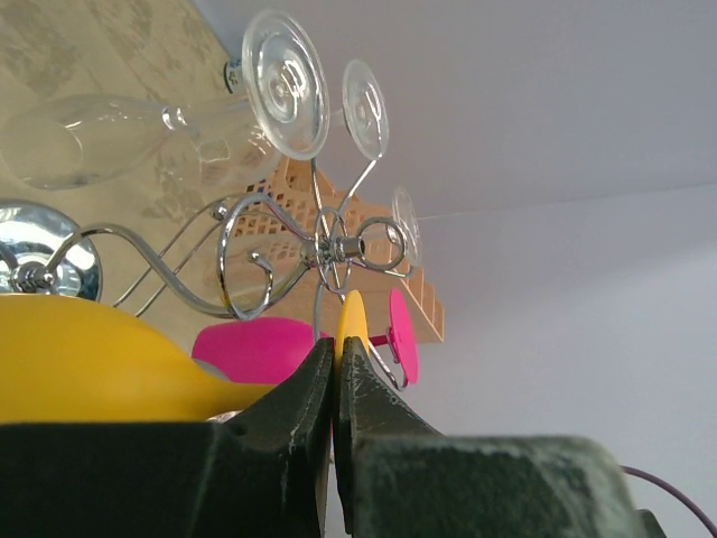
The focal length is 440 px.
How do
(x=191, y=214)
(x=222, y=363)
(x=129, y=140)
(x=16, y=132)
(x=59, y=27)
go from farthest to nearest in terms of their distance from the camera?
(x=191, y=214) > (x=129, y=140) > (x=59, y=27) > (x=16, y=132) > (x=222, y=363)

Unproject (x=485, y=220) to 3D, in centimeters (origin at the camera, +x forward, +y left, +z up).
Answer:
(106.8, -29.8, 12.9)

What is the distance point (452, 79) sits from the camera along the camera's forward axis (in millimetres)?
747

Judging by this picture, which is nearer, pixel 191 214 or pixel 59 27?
pixel 59 27

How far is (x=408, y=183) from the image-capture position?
3.328ft

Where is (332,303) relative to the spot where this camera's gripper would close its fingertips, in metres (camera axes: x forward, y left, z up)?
(0.537, 0.042, -0.023)

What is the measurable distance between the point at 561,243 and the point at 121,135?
86.9 cm

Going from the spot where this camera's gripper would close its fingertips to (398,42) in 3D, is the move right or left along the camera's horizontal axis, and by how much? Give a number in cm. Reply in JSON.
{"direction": "right", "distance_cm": 6.3}

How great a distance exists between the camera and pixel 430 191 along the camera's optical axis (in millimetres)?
1032

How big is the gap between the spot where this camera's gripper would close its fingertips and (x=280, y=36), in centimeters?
14.9

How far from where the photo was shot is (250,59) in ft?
0.600

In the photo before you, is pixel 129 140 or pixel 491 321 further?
pixel 491 321

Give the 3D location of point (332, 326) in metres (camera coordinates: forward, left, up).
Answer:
(0.773, 0.057, -0.095)

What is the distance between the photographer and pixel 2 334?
0.135m

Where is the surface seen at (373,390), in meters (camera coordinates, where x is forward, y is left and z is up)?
(0.096, -0.002, -0.026)

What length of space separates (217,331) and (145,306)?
0.208m

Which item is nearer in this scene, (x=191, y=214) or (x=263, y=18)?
(x=263, y=18)

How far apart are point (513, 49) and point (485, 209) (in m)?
0.438

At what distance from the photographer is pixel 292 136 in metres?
0.213

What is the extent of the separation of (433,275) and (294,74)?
2.863 ft

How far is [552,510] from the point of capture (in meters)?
0.031

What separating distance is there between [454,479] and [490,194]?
41.30 inches

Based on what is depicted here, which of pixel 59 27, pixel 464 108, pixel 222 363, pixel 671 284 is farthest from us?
pixel 671 284

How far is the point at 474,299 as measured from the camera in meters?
0.995

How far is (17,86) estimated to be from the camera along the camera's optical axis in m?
0.406

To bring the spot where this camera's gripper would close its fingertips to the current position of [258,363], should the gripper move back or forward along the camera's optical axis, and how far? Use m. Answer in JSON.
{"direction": "forward", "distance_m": 0.187}

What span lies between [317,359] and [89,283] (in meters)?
0.418
